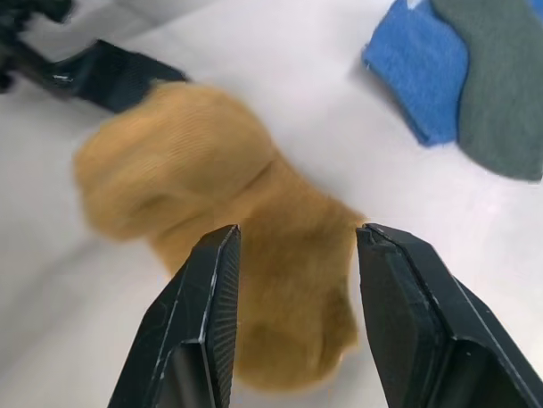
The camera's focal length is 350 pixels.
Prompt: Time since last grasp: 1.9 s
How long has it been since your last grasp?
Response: It has been 1.9 s since my last grasp.

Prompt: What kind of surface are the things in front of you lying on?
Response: They are lying on a plain, whitish surface.

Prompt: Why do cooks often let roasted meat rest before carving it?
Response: Resting helps the meat hold on to its juices when it is cut.

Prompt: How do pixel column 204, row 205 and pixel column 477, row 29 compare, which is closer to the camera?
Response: Pixel column 204, row 205 is nearer.

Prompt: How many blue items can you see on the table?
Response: Just one

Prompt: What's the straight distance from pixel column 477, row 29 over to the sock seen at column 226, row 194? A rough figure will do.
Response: I get 9 in.

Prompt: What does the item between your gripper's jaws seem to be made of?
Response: It seems to be made of soft, fuzzy fabric.

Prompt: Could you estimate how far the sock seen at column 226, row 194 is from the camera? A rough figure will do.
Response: It's roughly 5 in from the lens.

